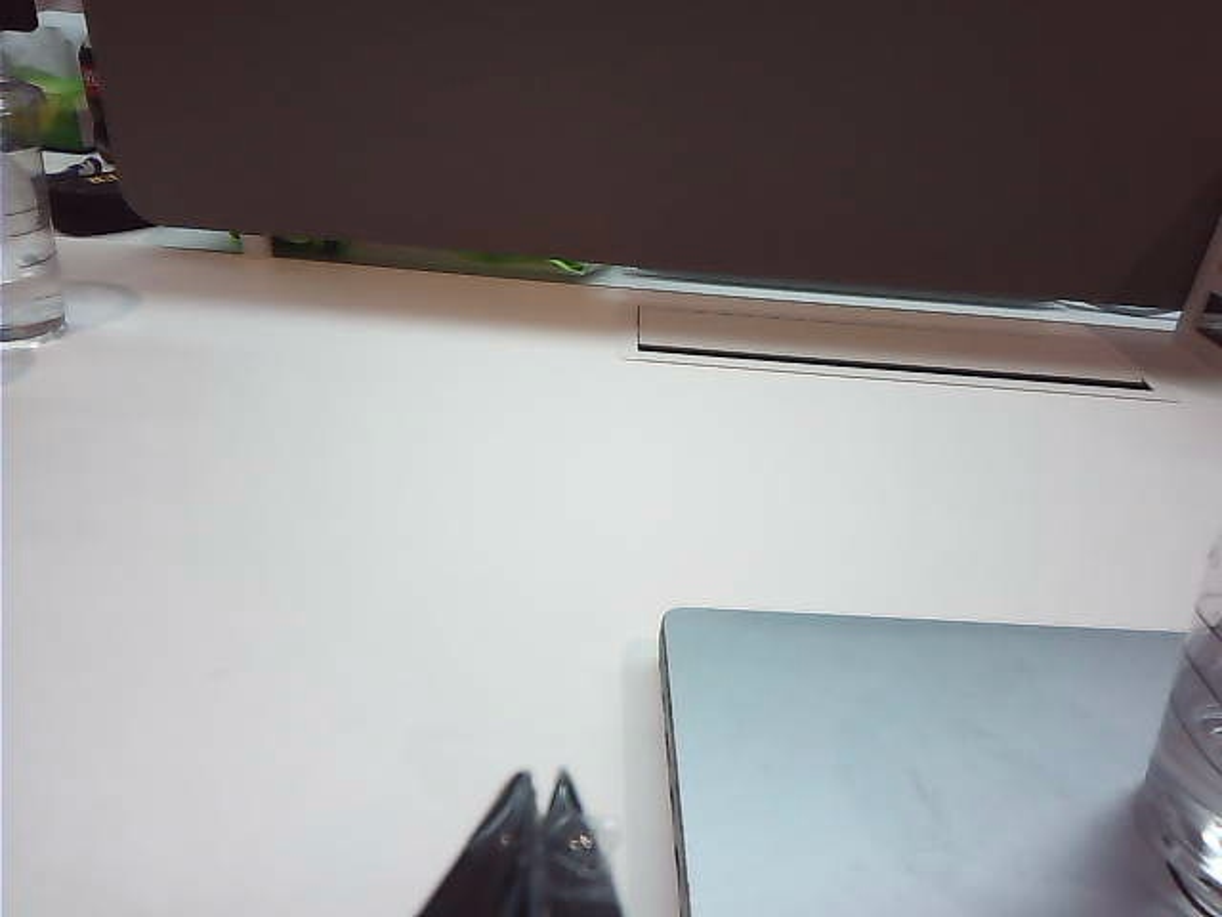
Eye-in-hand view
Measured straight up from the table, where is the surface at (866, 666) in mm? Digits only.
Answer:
21
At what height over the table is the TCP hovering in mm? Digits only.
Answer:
152
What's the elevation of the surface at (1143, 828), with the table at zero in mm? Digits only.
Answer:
21
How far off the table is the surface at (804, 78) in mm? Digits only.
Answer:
171
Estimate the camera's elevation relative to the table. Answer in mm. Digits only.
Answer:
232
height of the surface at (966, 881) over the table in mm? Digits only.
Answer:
21
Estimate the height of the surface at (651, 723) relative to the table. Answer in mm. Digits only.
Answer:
0
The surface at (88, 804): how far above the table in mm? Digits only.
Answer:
0
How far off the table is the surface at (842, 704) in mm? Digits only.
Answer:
21
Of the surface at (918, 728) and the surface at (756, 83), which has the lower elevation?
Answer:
surface at (918, 728)
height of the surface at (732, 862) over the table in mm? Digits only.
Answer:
22
